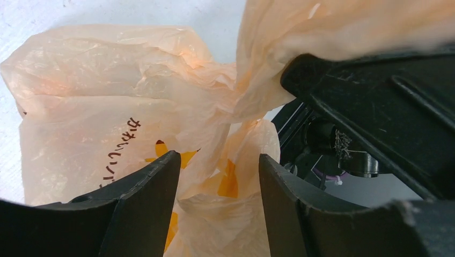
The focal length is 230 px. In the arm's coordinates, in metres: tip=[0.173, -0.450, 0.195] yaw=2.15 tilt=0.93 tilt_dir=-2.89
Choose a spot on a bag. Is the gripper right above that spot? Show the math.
Bag: pixel (125, 93)
Going straight down, the gripper lands at: (171, 140)
Gap right in the picture ≈ -0.056 m
Gap up in the picture ≈ 0.047 m
Picture right, in the arm's axes = (cos(yaw), sin(yaw)) = (cos(2.15), sin(2.15)) = (-0.547, 0.837)
Picture up, in the arm's axes = (-sin(yaw), cos(yaw)) = (-0.837, -0.547)
Move = gap right × picture right + gap up × picture up = -0.056 × (-0.547, 0.837) + 0.047 × (-0.837, -0.547) = (-0.009, -0.073) m
Target = tip + move = (0.173, -0.450) + (-0.009, -0.073) = (0.164, -0.523) m
Distance to move = √((-0.009)² + (-0.073)²) = 0.074 m
Lined up (within 0.02 m)? 0.074 ≥ 0.02, so no
